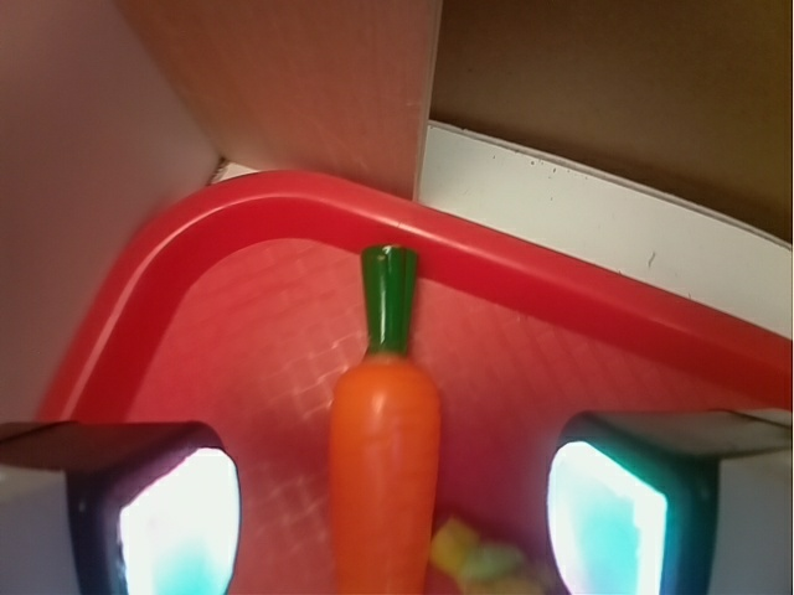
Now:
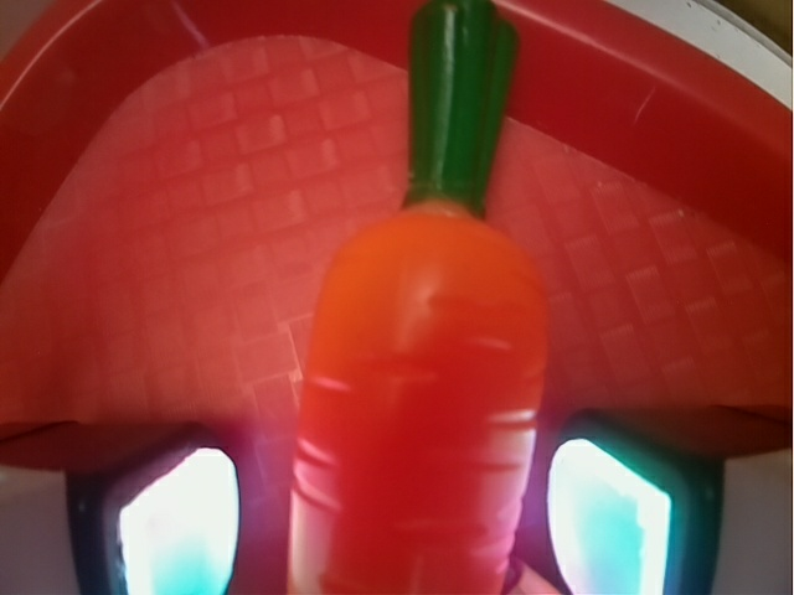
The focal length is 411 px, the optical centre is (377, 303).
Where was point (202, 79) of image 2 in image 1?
[238, 271]
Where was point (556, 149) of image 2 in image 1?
[453, 292]
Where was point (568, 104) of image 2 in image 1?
[455, 270]
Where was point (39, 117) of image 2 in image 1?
[142, 311]
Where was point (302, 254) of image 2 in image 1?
[314, 375]
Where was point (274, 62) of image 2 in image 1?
[281, 256]
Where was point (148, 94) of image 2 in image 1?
[204, 283]
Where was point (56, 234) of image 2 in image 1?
[160, 379]
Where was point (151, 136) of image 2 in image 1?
[212, 311]
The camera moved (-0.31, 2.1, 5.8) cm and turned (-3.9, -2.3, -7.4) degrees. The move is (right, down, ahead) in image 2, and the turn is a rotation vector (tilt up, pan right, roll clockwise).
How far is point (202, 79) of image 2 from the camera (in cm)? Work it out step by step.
Match in image 1: (238, 271)
Lens distortion: too large to triangulate
Depth ≈ 8.4 cm
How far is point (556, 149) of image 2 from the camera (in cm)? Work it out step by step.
Match in image 1: (453, 292)
Lens distortion: small
Corrected for the turn = (453, 292) rotated by (3.9, 2.3, 7.4) degrees = (473, 275)
Disparity in y = 275 - 149 = 126 px
Pixels from centre = 275 - 303 = -28 px
Depth = (focal length × move down - pixels from centre × move ahead) / disparity = (411 × 2.1 - (-28) × 5.8) / 126 = (863.1 - (-162.4)) / 126 = 1025.5 / 126 = 8.1 cm
